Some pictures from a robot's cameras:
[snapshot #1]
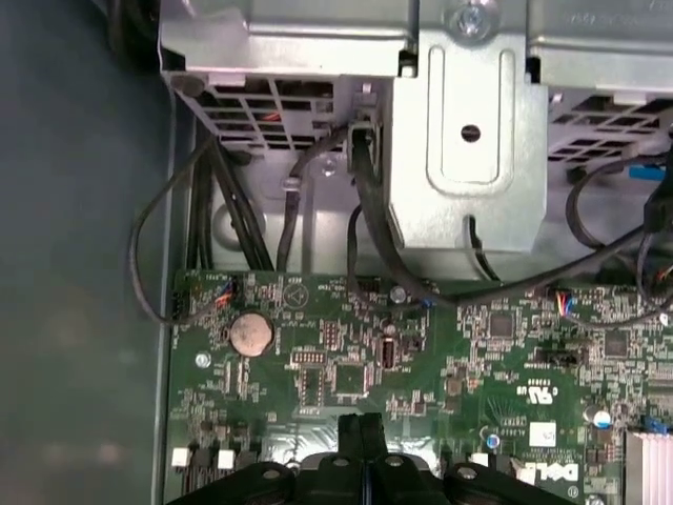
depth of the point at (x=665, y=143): 17.7 centimetres.
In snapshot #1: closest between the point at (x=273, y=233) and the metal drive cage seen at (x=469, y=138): The metal drive cage seen at (x=469, y=138).
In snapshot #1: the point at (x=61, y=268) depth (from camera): 12.6 centimetres.
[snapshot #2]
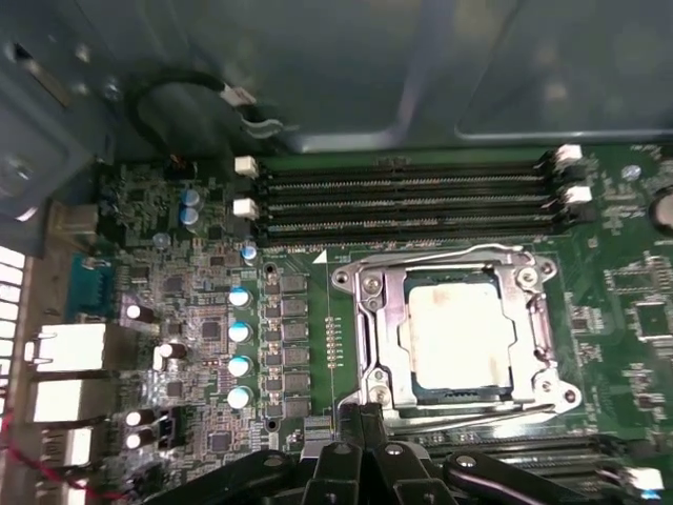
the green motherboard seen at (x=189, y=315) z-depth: 18.5 centimetres.
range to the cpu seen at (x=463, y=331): 17.7 centimetres.
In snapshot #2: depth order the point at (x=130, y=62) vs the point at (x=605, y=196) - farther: The point at (x=605, y=196).
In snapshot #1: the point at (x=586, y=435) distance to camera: 20.7 centimetres.
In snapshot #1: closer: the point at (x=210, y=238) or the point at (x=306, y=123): The point at (x=306, y=123).
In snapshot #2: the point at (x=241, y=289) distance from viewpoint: 18.0 centimetres.
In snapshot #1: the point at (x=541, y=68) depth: 13.1 centimetres.
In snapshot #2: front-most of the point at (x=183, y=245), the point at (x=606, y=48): The point at (x=606, y=48).
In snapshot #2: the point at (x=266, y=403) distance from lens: 17.6 centimetres.
